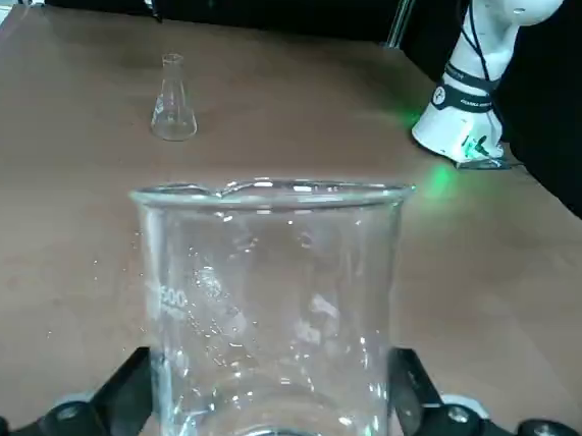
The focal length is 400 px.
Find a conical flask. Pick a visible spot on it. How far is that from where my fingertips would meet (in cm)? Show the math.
Where the fingertips would meet: at (278, 353), depth ~ 15.6 cm
Conical flask: at (173, 109), depth ~ 73.9 cm
Forward = object depth - fingertip depth = 73.9 - 15.6 = 58.3 cm
Right of the fingertips ~ -22.7 cm
Down from the fingertips ~ -26.9 cm
Total distance = sqrt(forward**2 + right**2 + down**2) = sqrt(58.3**2 + (-22.7)**2 + (-26.9)**2) = 68.1 cm
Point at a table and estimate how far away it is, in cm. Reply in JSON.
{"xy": [64, 210], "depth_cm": 57.8}
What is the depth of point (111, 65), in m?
0.934
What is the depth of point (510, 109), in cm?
97.0
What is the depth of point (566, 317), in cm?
60.2
